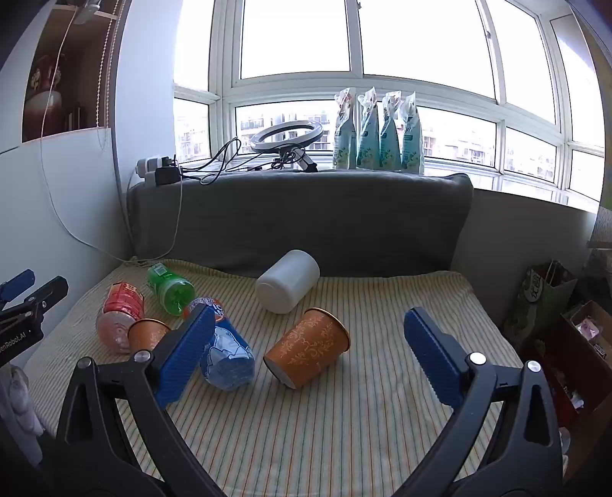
The white cup at (281, 287) — how wide is it in reality?
6.6 centimetres
How far does the camera sit from the green bottle?
33.0 centimetres
Which object has the greater depth, the white cup at (281, 287) or the orange paper cup at (315, 342)?
The white cup
Please report the distance between the lens and the grey padded backrest.
44.9 centimetres
